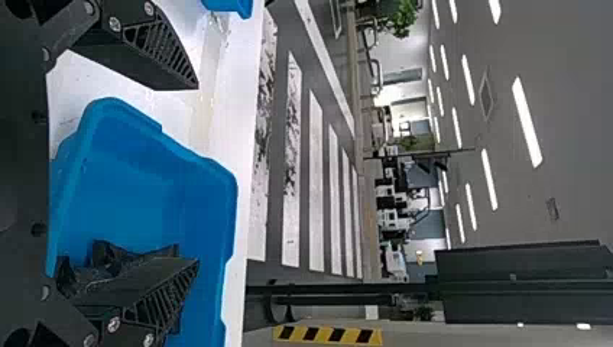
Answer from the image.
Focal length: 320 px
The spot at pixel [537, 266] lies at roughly 1387 millimetres from the camera.
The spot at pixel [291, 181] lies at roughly 3088 millimetres from the camera.
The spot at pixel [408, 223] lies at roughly 10581 millimetres from the camera.
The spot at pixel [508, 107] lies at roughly 4968 millimetres from the camera.
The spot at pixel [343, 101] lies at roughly 6431 millimetres from the camera.
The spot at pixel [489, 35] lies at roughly 5498 millimetres from the camera.
